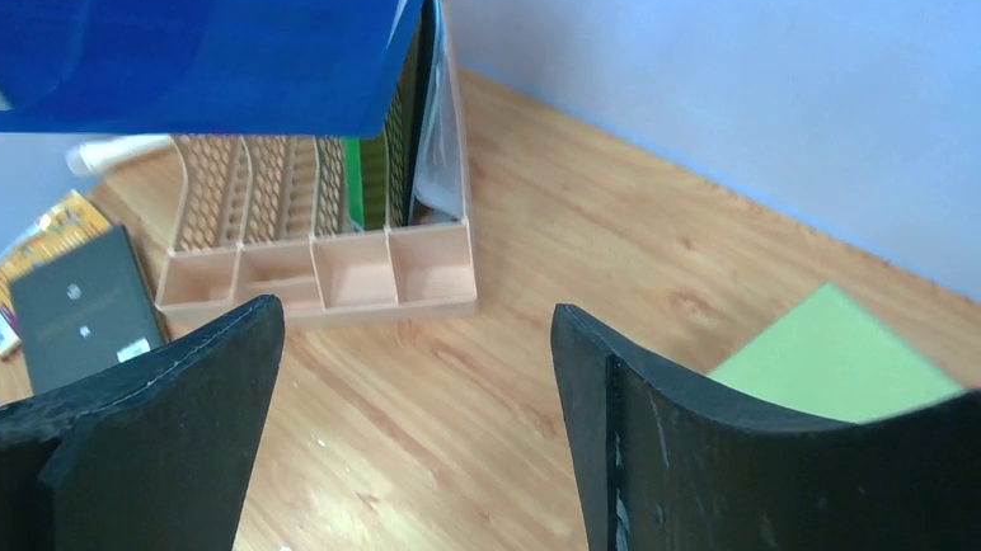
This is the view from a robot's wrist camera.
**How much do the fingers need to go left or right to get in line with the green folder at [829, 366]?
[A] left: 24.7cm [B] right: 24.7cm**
[B]

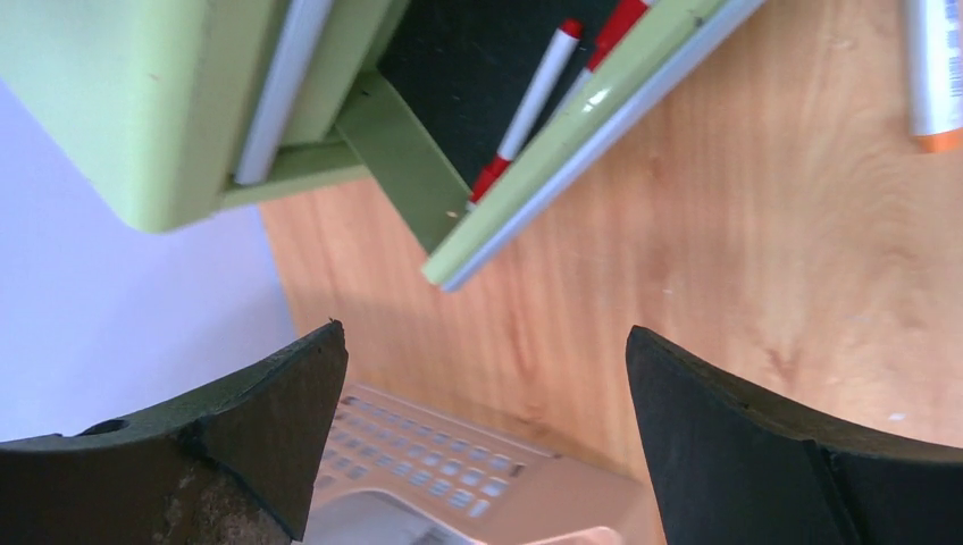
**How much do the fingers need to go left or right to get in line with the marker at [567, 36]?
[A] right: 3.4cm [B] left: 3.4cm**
[A]

